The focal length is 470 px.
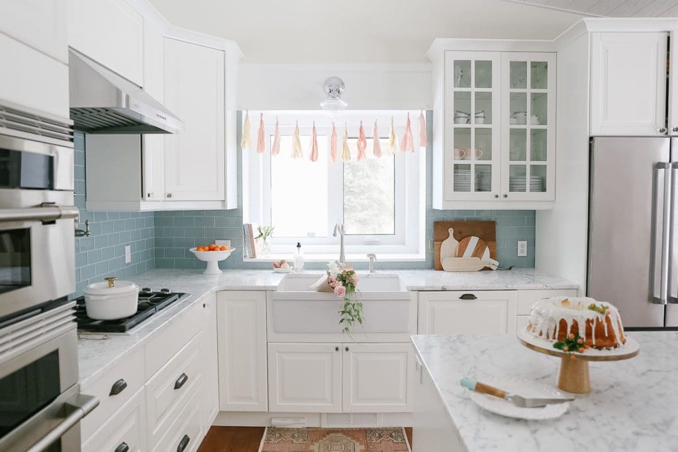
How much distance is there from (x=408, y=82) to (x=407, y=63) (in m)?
0.13

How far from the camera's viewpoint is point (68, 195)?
3.92ft

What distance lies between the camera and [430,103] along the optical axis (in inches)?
131

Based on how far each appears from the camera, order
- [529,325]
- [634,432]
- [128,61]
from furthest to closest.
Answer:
[128,61], [529,325], [634,432]

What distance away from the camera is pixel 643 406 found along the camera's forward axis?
3.89 feet

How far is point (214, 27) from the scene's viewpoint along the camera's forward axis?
312 cm

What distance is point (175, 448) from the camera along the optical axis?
212 centimetres

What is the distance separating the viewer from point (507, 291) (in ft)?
9.23

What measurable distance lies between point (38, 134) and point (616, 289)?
2819mm

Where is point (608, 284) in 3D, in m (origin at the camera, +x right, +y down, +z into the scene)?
(1.53, 0.33, 2.66)

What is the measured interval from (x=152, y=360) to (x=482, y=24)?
2795mm

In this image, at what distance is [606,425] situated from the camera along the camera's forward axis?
3.56 feet

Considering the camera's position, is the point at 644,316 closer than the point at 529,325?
No

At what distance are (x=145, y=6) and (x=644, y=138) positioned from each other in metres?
2.77

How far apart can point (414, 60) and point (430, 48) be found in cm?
21

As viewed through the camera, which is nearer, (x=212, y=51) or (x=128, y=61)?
(x=128, y=61)

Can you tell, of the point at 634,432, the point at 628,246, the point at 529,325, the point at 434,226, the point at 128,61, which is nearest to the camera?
the point at 634,432

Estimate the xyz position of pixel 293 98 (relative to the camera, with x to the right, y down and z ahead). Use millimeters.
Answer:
(-324, -912, 3338)

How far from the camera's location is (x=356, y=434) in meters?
2.83

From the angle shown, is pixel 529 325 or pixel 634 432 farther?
pixel 529 325

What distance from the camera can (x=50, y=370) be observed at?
3.66 ft

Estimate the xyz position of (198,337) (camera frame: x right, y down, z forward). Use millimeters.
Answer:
(-730, 577, 2426)

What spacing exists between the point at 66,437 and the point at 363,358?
1781 millimetres
